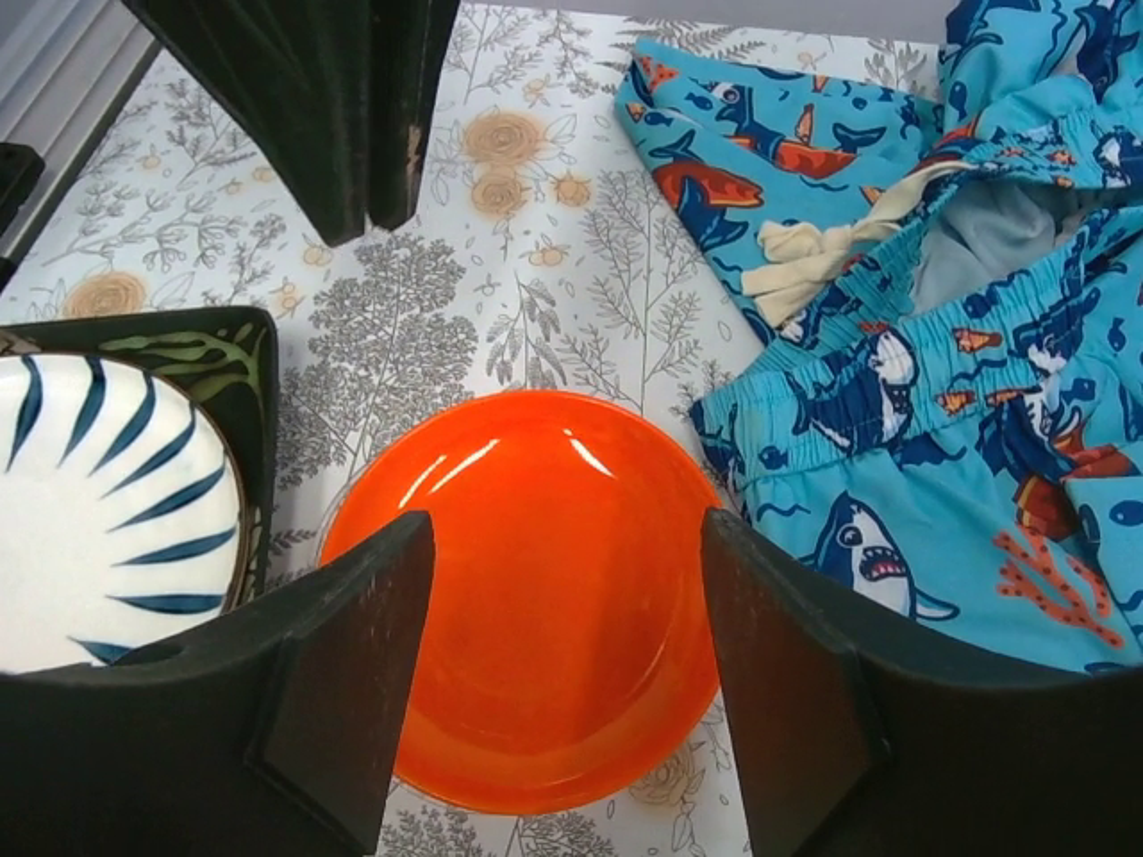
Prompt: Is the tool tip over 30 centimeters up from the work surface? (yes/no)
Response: No

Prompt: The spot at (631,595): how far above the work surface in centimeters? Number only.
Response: 1.9

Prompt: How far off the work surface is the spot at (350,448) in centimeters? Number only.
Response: 0.0

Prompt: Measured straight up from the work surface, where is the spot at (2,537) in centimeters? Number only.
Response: 2.2

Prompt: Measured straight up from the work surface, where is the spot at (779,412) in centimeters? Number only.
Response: 4.2

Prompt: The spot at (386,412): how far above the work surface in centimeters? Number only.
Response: 0.0

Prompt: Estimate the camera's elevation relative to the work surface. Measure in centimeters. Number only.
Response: 27.3

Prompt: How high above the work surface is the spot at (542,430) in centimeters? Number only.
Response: 1.8

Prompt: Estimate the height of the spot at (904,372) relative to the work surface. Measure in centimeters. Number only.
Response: 5.3

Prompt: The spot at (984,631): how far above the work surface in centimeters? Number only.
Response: 3.7

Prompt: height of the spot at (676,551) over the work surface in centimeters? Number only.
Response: 2.4

